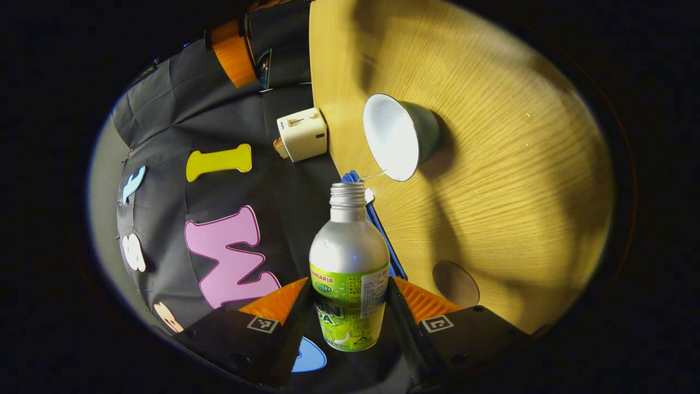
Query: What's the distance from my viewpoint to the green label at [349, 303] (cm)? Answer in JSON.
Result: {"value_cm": 10.0}
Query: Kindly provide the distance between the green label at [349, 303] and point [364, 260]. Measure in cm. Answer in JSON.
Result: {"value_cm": 3.8}
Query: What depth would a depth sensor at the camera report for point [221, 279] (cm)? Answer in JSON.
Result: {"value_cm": 39.7}
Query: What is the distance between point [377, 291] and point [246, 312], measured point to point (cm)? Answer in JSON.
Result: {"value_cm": 8.7}
